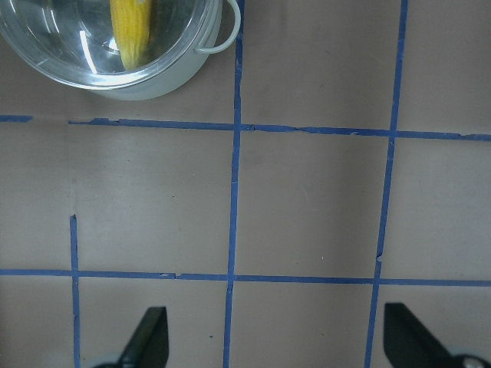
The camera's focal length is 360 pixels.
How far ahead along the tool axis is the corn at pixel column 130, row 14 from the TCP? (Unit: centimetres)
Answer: 28.6 centimetres
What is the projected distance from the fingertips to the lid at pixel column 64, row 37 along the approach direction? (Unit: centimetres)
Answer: 30.5 centimetres
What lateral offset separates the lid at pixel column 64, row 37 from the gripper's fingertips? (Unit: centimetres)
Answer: 24.0 centimetres left
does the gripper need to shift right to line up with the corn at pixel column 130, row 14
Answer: no
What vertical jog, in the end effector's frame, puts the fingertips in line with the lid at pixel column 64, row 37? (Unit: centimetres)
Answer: 20.7 centimetres up
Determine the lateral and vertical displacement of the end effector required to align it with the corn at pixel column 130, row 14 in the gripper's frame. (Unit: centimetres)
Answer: 15.0 centimetres left; 22.7 centimetres up
